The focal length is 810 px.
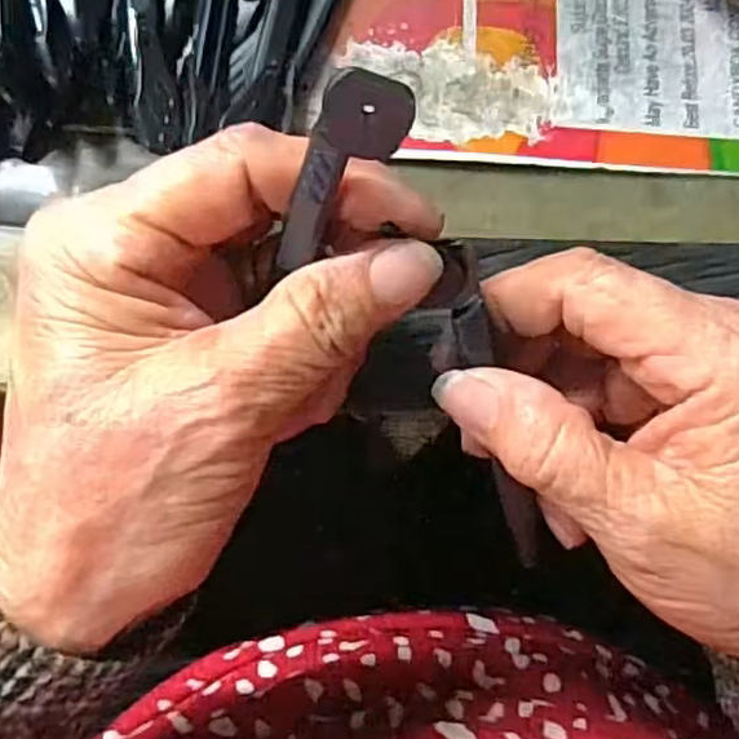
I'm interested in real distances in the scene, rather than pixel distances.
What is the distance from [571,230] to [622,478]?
0.345 ft

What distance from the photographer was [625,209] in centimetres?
25.7

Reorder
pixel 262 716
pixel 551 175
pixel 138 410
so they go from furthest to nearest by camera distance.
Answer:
pixel 262 716 > pixel 551 175 > pixel 138 410

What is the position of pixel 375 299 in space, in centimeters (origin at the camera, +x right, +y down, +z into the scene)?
(0.1, -1.6, 17.3)

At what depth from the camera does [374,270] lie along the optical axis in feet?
0.564

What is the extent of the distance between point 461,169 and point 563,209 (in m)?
0.036

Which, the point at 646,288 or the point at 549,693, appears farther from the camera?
the point at 549,693

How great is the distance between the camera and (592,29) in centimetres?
26.2

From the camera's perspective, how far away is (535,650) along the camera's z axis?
1.106ft

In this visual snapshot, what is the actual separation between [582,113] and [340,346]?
0.141 m

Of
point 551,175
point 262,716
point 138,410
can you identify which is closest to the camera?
point 138,410

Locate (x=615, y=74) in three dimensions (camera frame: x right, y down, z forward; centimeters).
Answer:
(8.3, -9.9, 26.2)

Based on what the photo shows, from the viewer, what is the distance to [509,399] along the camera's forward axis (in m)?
0.183

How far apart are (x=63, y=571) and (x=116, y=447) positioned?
0.026 metres

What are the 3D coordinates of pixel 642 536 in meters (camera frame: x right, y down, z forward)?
(0.060, 0.036, 0.176)

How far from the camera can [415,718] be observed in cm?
30.2

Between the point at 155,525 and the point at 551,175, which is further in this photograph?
the point at 551,175

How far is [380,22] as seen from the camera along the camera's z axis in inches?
10.06

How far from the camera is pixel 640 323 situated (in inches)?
6.79

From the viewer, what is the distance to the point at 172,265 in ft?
0.542

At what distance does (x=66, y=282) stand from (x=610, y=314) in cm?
11.3

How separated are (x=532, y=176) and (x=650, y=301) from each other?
0.097 m

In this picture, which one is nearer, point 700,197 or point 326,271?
point 326,271
